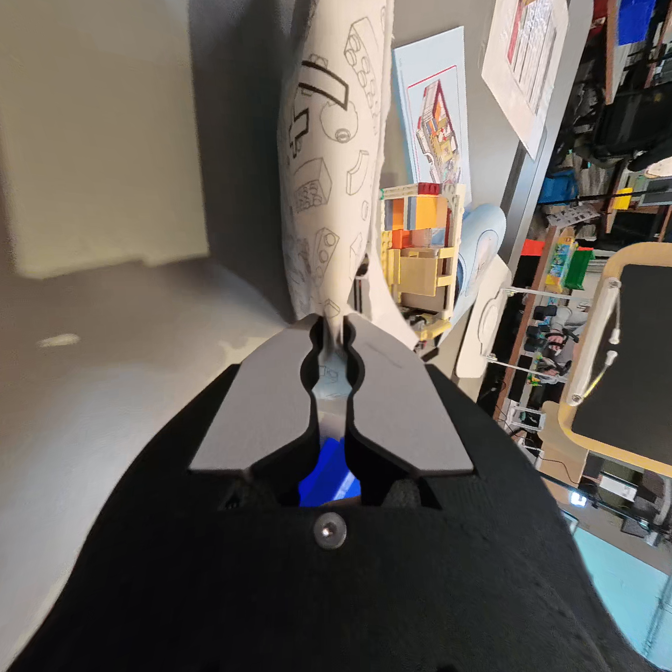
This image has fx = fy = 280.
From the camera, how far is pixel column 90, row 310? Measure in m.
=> 0.138 m
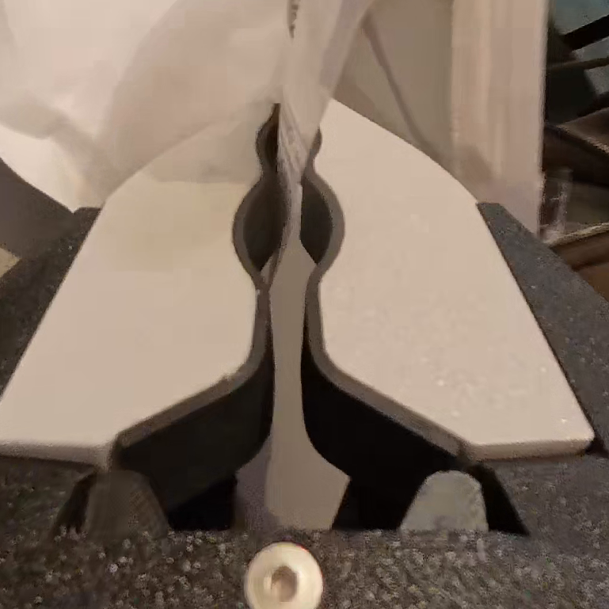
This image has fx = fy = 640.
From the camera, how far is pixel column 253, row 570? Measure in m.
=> 0.058 m
